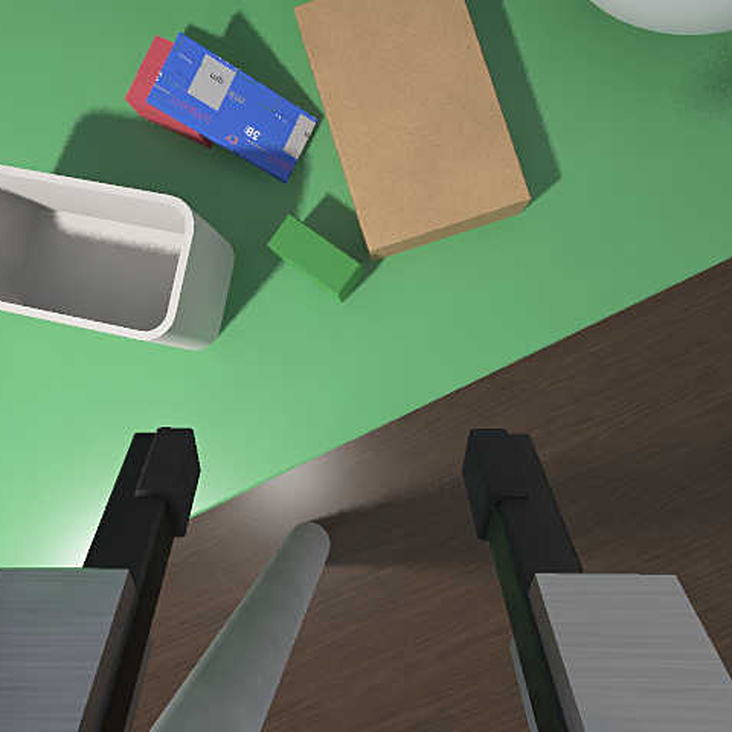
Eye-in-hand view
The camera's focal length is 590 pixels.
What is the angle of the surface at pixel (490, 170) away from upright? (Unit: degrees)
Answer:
90
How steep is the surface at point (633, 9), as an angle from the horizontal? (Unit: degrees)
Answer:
76
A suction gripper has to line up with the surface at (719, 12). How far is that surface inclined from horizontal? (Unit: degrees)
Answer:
84
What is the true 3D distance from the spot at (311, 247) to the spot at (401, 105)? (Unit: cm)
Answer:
10.2
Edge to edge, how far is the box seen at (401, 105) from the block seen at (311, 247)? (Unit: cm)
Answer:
0.9
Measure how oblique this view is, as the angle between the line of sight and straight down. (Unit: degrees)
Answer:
3
